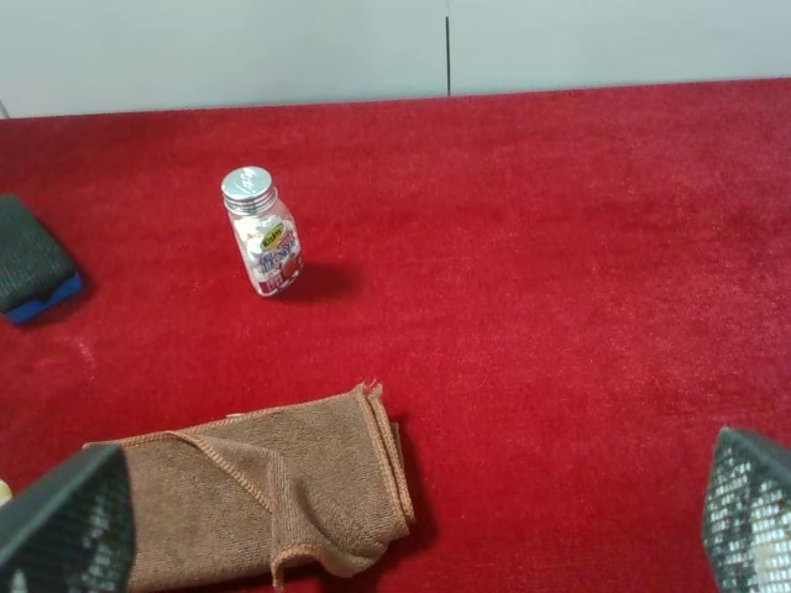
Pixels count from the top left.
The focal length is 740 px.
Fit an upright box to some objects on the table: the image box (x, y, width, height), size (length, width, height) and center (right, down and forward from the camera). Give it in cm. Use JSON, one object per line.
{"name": "small bottle", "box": [221, 167, 82, 129], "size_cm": [3.7, 3.2, 8.6], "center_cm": [-8.5, -3.9, 49.4]}

